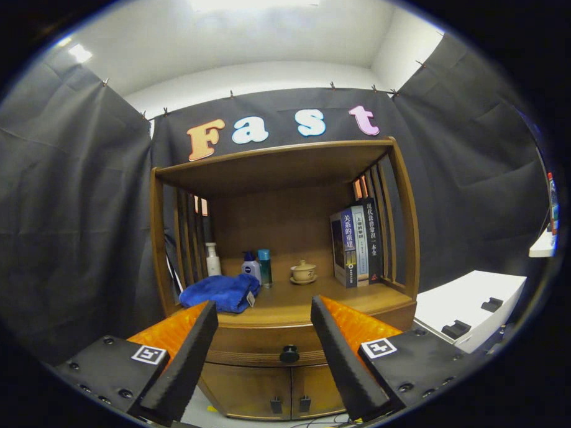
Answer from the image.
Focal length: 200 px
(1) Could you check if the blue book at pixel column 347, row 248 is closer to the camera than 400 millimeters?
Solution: no
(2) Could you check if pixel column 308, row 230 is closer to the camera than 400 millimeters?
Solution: no
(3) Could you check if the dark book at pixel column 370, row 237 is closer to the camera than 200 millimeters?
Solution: no
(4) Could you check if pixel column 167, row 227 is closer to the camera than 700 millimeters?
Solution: no
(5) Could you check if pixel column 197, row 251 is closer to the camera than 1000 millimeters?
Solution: yes
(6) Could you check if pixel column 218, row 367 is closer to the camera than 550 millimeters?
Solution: yes
